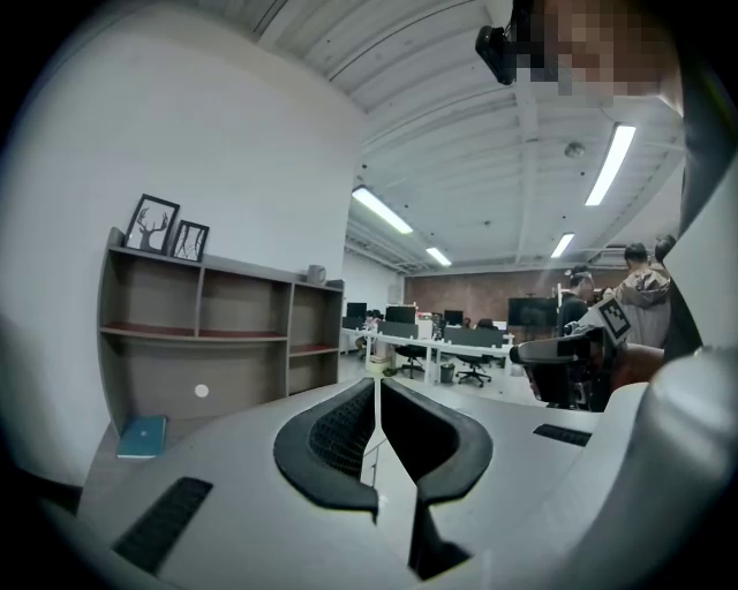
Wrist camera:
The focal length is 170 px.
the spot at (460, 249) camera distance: 4.06 meters
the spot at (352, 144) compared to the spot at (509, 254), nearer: the spot at (352, 144)
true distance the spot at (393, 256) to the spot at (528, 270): 3.75 meters
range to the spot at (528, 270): 3.72 meters
